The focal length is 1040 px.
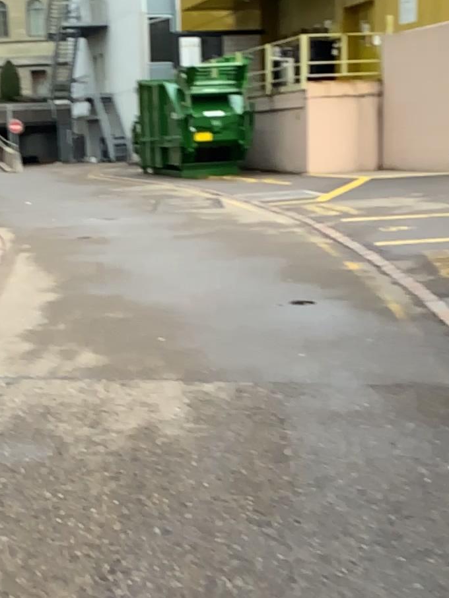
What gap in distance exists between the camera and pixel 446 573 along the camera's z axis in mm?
3173

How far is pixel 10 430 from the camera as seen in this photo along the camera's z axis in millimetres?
4440

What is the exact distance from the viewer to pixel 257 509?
3647 millimetres

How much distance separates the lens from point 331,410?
187 inches

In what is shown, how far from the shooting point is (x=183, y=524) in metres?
3.51

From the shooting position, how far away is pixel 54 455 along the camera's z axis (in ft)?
13.6
